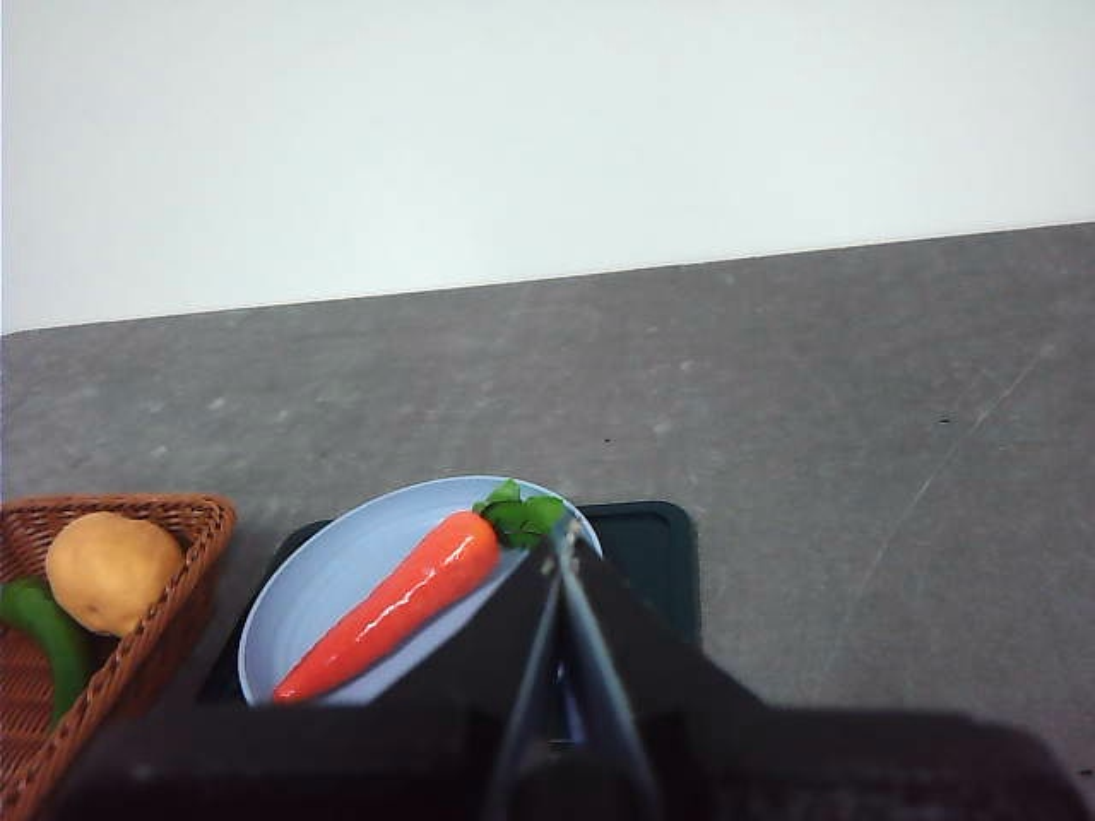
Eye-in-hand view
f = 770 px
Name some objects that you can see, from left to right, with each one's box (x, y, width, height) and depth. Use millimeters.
- brown wicker basket: [0, 494, 234, 327], 378 mm
- green chili pepper: [0, 576, 92, 151], 446 mm
- yellow potato: [46, 511, 137, 125], 424 mm
- black tray: [198, 501, 502, 202], 457 mm
- light blue plate: [238, 475, 286, 230], 465 mm
- orange carrot: [272, 510, 228, 193], 427 mm

